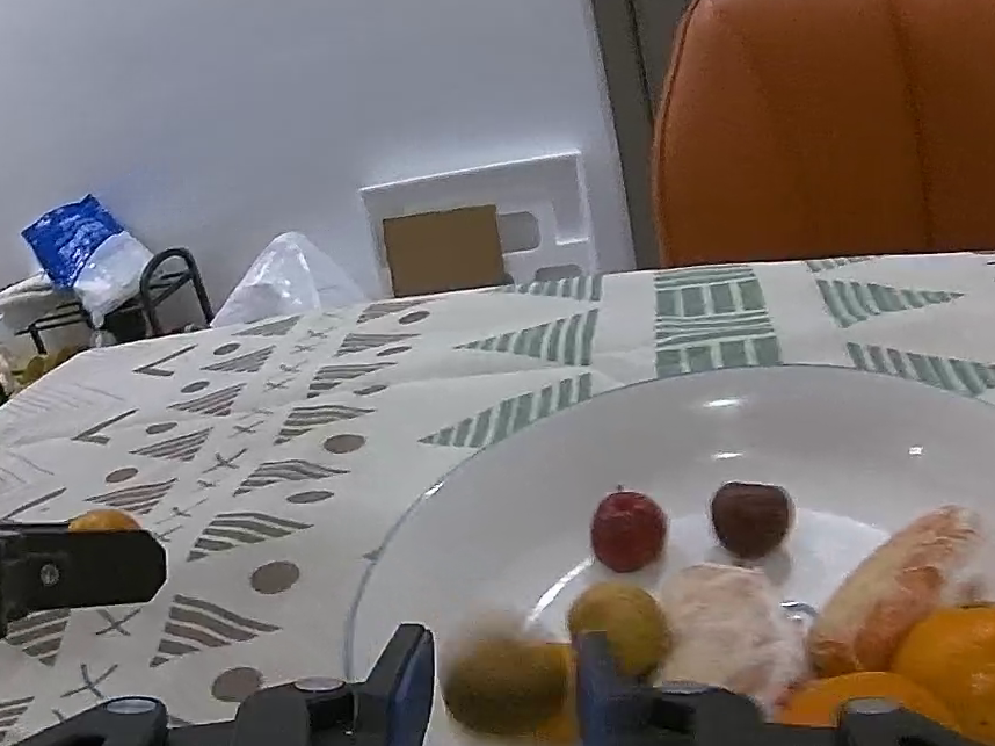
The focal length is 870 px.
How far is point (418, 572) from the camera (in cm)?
24.2
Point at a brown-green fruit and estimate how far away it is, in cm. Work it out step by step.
Pixel: (750, 514)
Endpoints: (711, 520), (791, 520)
Apparent size = 791 − 711 = 80 px
Physical size ≈ 2.4 cm
Distance from the camera = focal length × physical size ÷ apparent size = 870 × 2.4 ÷ 80 = 26.1 cm
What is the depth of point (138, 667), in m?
0.275
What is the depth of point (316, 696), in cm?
9.8
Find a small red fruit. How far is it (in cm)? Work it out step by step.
Pixel: (627, 524)
Endpoints: (591, 523), (664, 541)
Apparent size = √((664 − 591)² + (541 − 523)²) = 75 px
Physical size ≈ 2.3 cm
Distance from the camera = focal length × physical size ÷ apparent size = 870 × 2.3 ÷ 75 = 26.7 cm
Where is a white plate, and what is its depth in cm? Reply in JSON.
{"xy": [866, 451], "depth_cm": 25.8}
